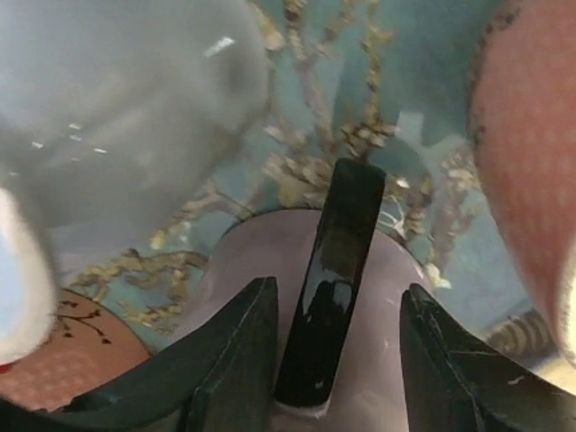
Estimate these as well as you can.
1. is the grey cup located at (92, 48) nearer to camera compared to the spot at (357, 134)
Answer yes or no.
yes
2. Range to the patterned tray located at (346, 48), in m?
It's roughly 0.163 meters from the lens.
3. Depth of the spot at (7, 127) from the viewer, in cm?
I'd estimate 10.2 centimeters.
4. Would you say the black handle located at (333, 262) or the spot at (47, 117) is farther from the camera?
The black handle located at (333, 262) is deeper.
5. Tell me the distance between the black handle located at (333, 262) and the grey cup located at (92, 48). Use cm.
About 6.9 centimeters.
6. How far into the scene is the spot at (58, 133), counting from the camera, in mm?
That's 105 millimeters.
